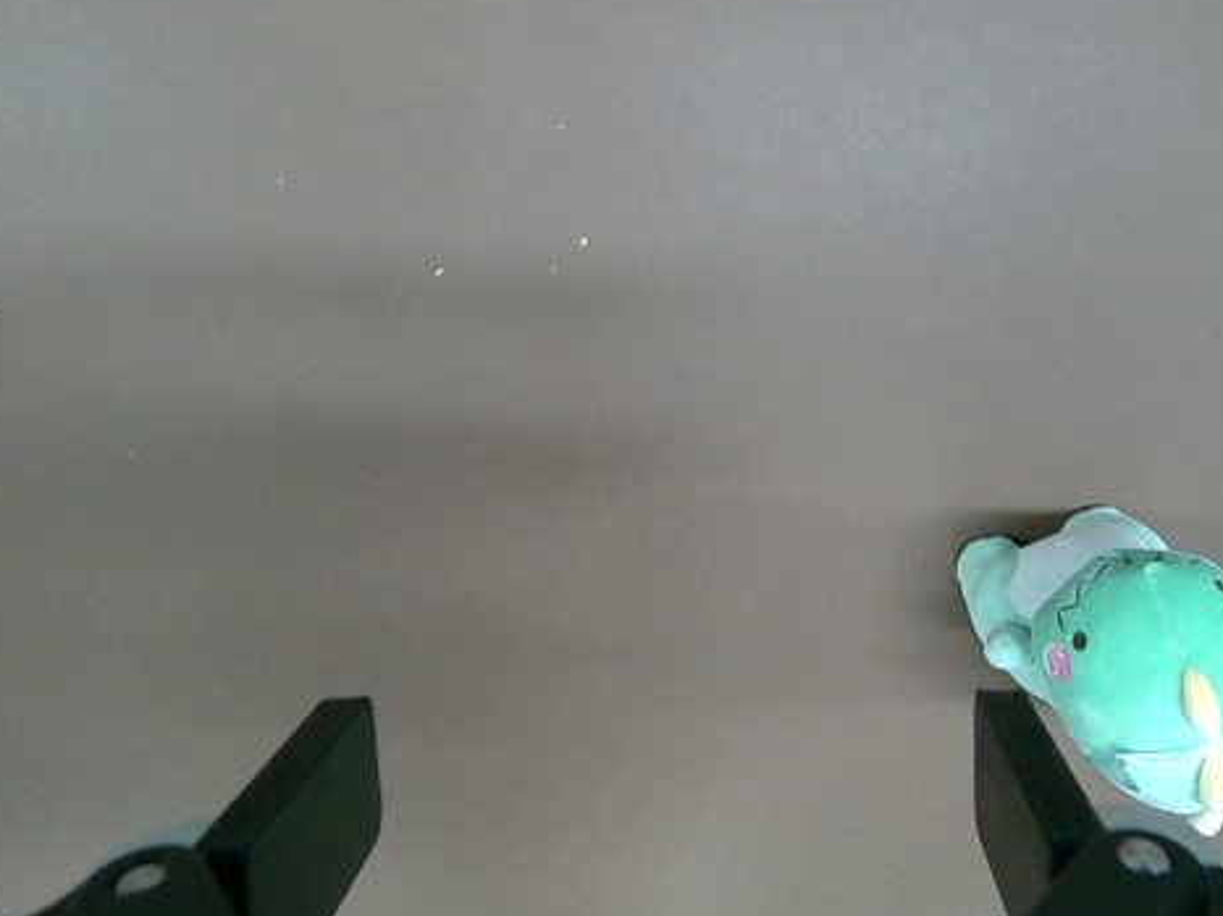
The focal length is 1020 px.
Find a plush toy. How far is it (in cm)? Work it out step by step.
Pixel: (1132, 633)
Opposite edges: (1060, 720), (1213, 564)
Apparent span = sqrt((1213 - 1060)**2 + (720 - 564)**2) = 219 px
Real span ~ 9.6 cm
Distance = focal length * real span / apparent span = 1020 * 9.6 / 219 = 44.7 cm
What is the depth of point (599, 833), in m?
0.616
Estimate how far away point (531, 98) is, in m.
0.548
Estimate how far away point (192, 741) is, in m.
0.598
